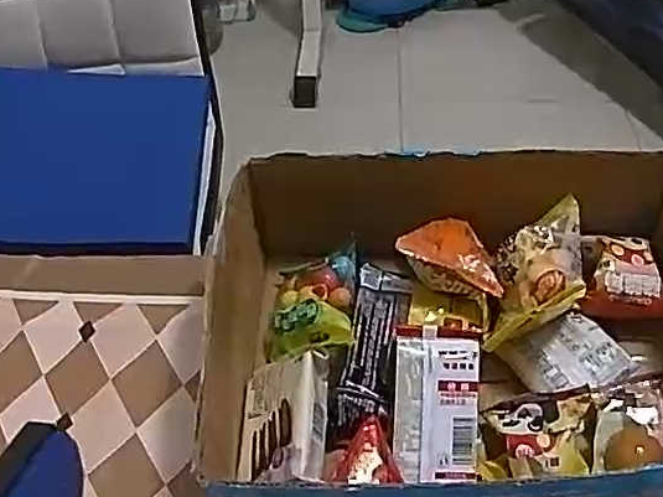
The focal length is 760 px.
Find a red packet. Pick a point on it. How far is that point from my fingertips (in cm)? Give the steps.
Where the fingertips would meet: pixel (368, 409), depth ≈ 13.1 cm
Red packet: pixel (628, 284), depth ≈ 53.2 cm
Ahead = object depth − fingertip depth = 53.2 − 13.1 = 40.1 cm
Right of the fingertips ≈ 19.0 cm
Down from the fingertips ≈ 1.8 cm
Straight-line distance = √(ahead² + right² + down²) = √(40.1² + 19.0² + 1.8²) = 44.4 cm
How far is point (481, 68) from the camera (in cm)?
200.9
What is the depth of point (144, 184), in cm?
102.5
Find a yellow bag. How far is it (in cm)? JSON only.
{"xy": [539, 269], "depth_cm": 51.3}
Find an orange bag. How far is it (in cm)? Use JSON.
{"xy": [449, 257], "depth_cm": 52.7}
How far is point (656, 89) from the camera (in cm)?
194.0
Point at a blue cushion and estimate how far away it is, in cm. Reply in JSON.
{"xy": [62, 164], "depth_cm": 101.7}
